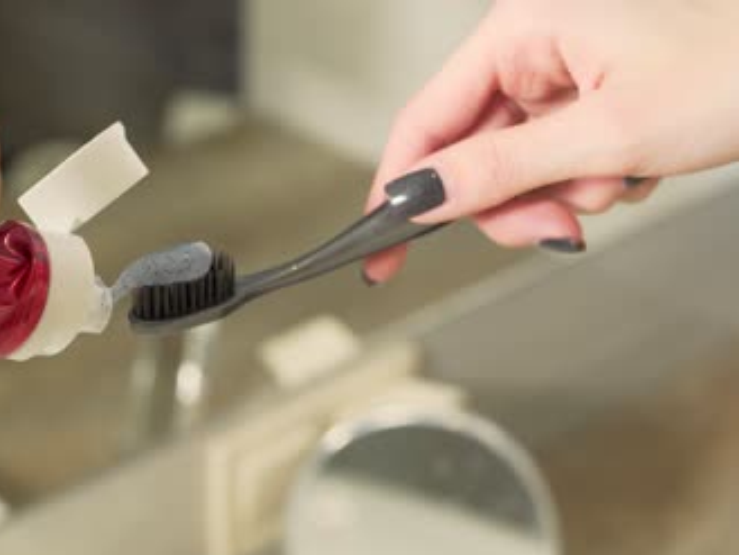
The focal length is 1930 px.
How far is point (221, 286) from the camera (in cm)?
46.8
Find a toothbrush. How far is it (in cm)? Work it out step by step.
Pixel: (304, 268)
Endpoints: (133, 326), (443, 198)
Size in the image = √((443 - 133)² + (326 - 198)²) = 335 px
True size ≈ 8.5 cm
Depth = focal length · true size / size in the image = 1930 · 8.5 / 335 = 49.0 cm
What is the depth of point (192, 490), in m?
0.66
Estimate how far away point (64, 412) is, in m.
0.72
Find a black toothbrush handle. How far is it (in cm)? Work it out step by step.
Pixel: (347, 248)
Endpoints: (252, 288), (445, 223)
Size in the image = √((445 - 252)² + (288 - 223)²) = 204 px
True size ≈ 5.3 cm
Depth = focal length · true size / size in the image = 1930 · 5.3 / 204 = 50.1 cm
